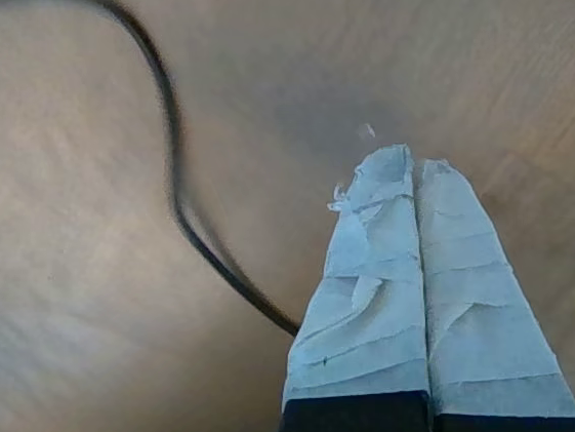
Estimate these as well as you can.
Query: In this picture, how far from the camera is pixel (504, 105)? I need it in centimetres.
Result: Approximately 54.5 centimetres.
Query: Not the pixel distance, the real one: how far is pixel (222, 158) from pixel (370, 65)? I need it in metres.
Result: Approximately 0.142 metres.
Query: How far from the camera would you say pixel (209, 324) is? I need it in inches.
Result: Approximately 24.8 inches.
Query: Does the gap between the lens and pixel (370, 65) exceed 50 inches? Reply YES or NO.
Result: NO.
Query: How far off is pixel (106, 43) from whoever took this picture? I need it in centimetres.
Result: Approximately 50.3 centimetres.
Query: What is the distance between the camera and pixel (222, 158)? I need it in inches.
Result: Approximately 21.7 inches.
